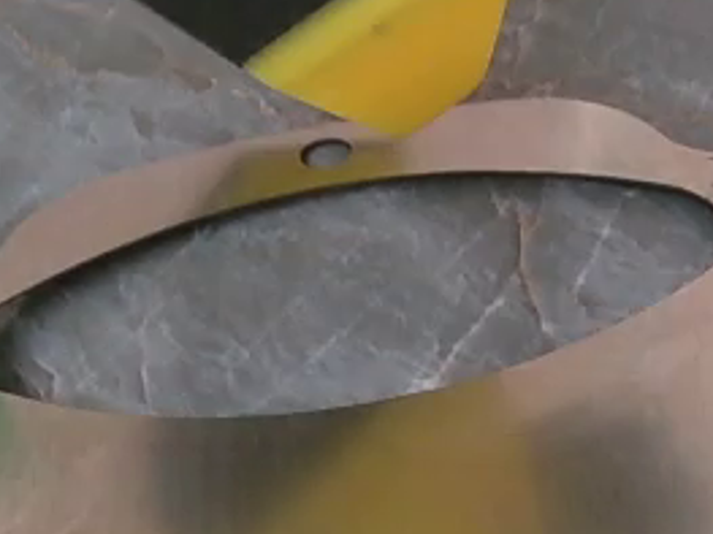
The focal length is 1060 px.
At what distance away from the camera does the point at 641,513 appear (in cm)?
12.5

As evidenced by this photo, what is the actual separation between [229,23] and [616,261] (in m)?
0.079

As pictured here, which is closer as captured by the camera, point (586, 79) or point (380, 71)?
point (380, 71)

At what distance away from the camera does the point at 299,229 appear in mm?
179

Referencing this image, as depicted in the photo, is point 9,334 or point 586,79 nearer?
point 9,334

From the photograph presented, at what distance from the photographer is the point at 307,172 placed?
0.185m

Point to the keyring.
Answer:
(695,424)

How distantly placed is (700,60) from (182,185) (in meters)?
0.095

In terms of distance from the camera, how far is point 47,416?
0.154 metres

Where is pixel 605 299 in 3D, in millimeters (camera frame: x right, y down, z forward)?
(37, 5, 159)

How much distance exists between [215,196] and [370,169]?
0.027 m

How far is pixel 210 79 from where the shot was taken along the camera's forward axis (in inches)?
8.25

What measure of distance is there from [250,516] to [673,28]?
12.2cm

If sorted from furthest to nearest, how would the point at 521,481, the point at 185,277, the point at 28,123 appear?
the point at 28,123 → the point at 185,277 → the point at 521,481

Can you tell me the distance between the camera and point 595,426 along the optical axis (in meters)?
0.136

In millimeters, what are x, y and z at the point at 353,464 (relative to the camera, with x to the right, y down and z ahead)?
(0, 26, 139)

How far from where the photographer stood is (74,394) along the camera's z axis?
0.532ft

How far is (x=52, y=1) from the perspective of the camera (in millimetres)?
236
